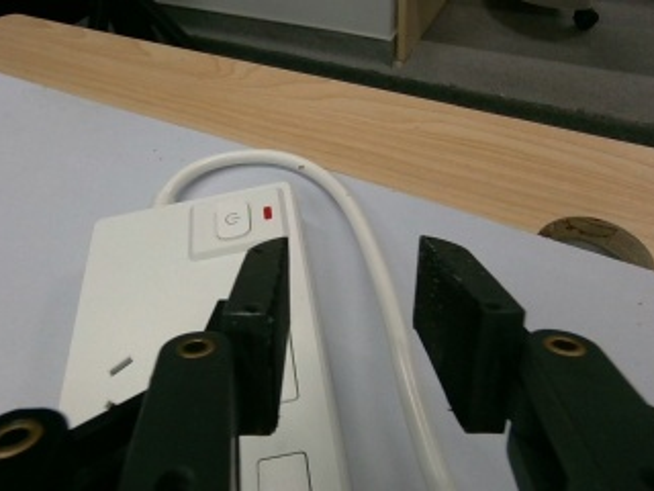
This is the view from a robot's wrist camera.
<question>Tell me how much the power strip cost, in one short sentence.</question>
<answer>The photo can't show what the power strip cost.</answer>
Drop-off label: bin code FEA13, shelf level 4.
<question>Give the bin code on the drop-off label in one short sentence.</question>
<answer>The bin code is FEA13.</answer>
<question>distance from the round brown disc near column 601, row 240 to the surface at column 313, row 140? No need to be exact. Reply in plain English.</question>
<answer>16 centimeters</answer>
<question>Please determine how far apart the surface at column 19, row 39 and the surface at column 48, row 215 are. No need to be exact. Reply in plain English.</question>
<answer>My estimate is 28 centimeters.</answer>
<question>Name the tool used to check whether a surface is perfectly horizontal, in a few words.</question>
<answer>A spirit level</answer>
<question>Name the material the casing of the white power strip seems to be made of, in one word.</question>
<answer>Plastic</answer>
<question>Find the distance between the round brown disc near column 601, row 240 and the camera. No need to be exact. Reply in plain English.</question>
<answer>Somewhere near 21 centimeters.</answer>
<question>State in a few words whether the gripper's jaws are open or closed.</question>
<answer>Open, with a gap between</answer>
